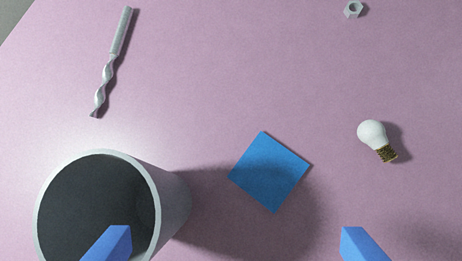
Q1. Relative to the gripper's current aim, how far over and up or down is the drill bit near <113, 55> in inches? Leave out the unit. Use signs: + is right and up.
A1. [-4.6, +2.9]

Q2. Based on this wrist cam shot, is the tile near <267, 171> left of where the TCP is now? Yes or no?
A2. No

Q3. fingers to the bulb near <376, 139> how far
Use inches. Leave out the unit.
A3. 5.8

